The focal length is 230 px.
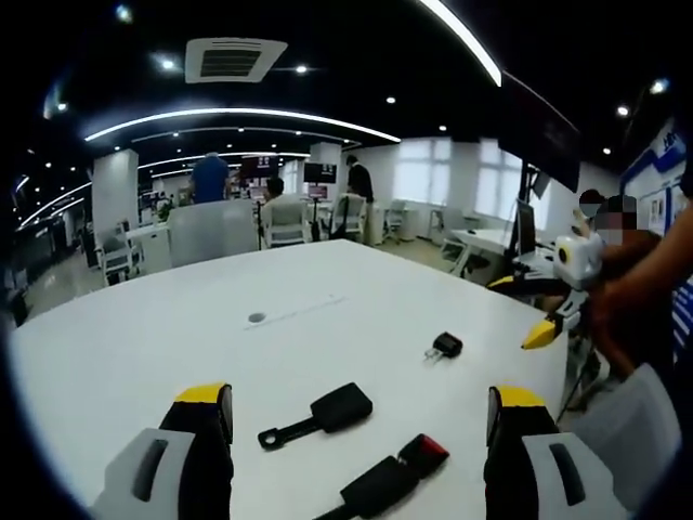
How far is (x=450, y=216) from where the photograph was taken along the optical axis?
2392 millimetres

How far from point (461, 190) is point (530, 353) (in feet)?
13.804

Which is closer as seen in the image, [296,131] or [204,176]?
[204,176]

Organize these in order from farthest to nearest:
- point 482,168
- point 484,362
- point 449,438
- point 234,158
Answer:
point 234,158 > point 482,168 > point 484,362 > point 449,438

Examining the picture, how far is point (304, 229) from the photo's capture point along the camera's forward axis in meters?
2.709

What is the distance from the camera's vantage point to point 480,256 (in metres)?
2.248

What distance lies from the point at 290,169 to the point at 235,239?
5.381 meters

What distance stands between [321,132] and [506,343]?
226.23 inches

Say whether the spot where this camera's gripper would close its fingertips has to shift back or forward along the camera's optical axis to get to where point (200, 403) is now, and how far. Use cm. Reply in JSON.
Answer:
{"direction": "back", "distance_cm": 4.8}

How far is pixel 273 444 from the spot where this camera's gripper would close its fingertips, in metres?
0.209

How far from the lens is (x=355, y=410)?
26.3 centimetres

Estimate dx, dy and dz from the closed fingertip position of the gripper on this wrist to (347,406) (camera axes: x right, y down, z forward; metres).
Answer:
(-0.018, 0.111, 0.151)

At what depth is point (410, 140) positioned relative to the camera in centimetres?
433.2

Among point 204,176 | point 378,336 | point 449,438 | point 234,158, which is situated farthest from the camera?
point 234,158

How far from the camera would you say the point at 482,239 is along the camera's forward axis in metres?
1.742

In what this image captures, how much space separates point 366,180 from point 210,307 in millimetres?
2969

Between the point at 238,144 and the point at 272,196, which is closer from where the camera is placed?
the point at 272,196

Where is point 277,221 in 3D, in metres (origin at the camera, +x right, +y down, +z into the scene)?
(-0.934, -0.649, 2.496)

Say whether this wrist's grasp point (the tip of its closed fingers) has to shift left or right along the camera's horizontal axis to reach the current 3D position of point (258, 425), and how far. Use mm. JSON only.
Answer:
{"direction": "left", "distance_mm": 137}

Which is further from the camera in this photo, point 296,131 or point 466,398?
point 296,131

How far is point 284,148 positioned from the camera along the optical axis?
5.463 m

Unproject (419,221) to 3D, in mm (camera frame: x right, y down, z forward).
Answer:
(1270, -1155, 4534)

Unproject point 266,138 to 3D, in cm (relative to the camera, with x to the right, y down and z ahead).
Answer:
(-244.0, -372.3, 496.2)

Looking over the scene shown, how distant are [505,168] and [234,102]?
4.891 m

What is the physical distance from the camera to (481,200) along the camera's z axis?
3.562 metres

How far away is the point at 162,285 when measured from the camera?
0.594 meters

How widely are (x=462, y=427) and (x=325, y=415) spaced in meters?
0.191
